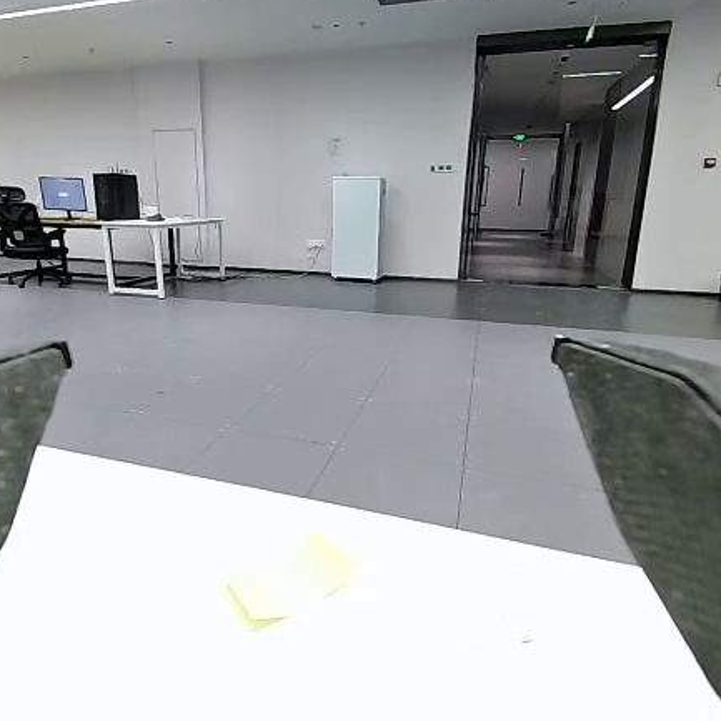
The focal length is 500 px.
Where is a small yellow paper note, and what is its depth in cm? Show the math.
Pixel: (270, 595)
Edge pixels: (240, 607), (345, 553)
Size in the image = sqrt((345 - 240)**2 + (607 - 553)**2) = 118 px
True size ~ 8.6 cm
Distance from the camera = focal length * true size / size in the image = 500 * 8.6 / 118 = 36.4 cm
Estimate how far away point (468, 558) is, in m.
0.392
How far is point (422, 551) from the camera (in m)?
0.397
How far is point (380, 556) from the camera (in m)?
0.390
